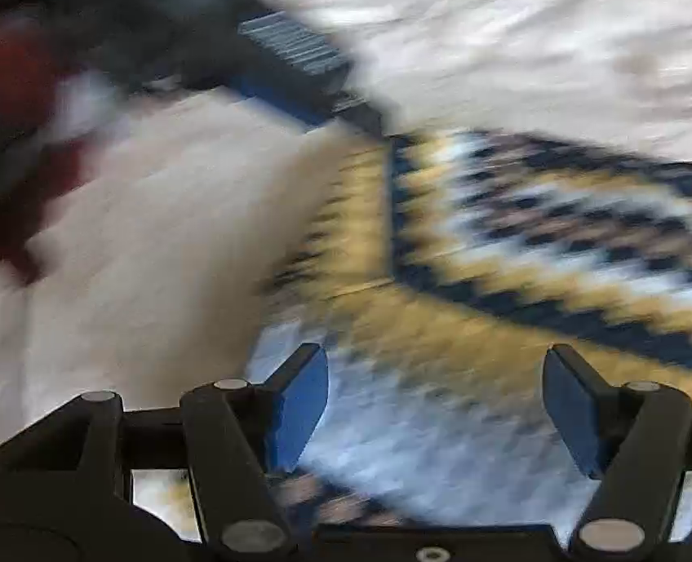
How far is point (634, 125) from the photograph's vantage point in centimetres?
34.1

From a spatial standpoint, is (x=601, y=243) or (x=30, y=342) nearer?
(x=601, y=243)

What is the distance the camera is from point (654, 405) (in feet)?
0.279

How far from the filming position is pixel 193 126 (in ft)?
1.369

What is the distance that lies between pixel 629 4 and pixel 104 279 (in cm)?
46.2

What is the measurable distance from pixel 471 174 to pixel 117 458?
0.247 meters

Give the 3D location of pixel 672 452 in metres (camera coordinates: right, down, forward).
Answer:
(0.042, 0.024, 0.070)

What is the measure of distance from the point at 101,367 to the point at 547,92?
0.324 m

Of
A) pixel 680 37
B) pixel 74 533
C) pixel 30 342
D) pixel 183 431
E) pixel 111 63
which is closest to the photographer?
pixel 74 533

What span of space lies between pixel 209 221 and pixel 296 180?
0.058 m

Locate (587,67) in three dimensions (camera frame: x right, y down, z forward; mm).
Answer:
(171, -152, 391)

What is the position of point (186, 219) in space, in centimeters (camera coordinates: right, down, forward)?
(-9.7, -3.5, 35.8)

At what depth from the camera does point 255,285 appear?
318 millimetres

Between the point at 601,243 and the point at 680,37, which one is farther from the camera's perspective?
the point at 680,37

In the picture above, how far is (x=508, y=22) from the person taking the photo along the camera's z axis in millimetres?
443

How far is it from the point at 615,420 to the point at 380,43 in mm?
413

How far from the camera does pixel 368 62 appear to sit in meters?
0.431

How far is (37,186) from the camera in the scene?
6.38 inches

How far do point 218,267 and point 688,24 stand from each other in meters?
0.411

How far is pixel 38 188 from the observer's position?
16.3cm

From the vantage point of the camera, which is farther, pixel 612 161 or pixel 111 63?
pixel 612 161

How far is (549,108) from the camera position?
36.5 cm

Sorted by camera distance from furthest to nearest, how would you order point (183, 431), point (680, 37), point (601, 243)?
point (680, 37)
point (601, 243)
point (183, 431)
